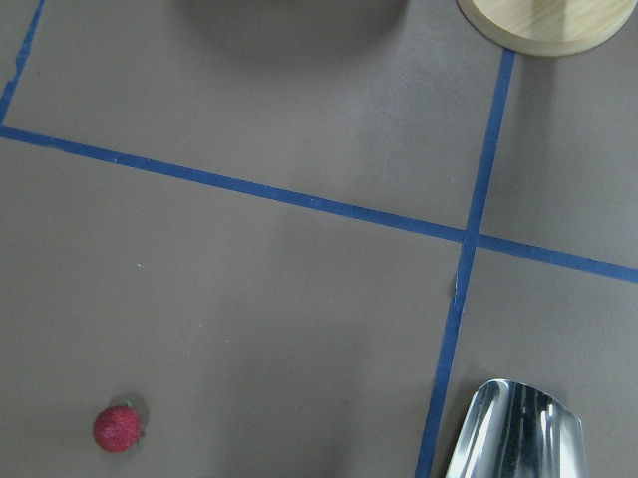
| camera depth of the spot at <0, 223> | 37.0 cm |
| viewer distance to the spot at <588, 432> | 31.8 cm |
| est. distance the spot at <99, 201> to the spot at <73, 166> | 3.8 cm |
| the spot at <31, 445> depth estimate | 33.8 cm |
